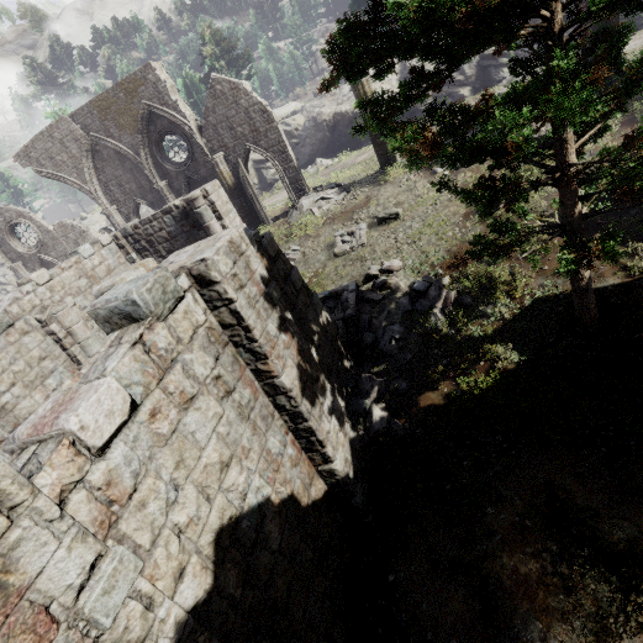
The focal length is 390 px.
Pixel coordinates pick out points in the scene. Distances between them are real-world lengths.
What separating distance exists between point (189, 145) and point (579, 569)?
22.3m

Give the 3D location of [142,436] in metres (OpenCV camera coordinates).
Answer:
(-1.68, 1.07, 3.80)

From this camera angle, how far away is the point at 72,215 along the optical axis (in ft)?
235

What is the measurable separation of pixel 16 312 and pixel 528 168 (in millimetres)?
17388

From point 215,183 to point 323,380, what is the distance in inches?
447

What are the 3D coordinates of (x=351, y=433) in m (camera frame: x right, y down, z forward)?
(0.59, 2.18, 7.86)

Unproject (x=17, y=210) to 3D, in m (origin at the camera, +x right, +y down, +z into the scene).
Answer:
(-18.29, -6.75, 23.71)

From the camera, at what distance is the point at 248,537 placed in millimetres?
4843

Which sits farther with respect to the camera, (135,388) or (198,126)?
(198,126)

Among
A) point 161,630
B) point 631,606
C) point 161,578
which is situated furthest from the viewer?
point 631,606

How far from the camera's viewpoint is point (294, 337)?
6617mm

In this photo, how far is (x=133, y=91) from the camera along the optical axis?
768 inches

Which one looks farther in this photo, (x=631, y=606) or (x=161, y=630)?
(x=631, y=606)

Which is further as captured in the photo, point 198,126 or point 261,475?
point 198,126

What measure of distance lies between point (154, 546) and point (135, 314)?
7.35 ft

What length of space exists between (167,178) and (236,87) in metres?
6.64

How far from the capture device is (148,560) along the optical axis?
11.6ft

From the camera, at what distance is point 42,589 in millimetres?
2405

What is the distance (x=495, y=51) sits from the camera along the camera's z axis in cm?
569

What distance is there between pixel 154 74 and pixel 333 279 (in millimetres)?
14273

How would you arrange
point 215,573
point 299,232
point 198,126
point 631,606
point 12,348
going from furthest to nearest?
point 198,126, point 299,232, point 12,348, point 631,606, point 215,573

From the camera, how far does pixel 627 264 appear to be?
886cm

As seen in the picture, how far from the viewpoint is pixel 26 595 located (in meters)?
2.33
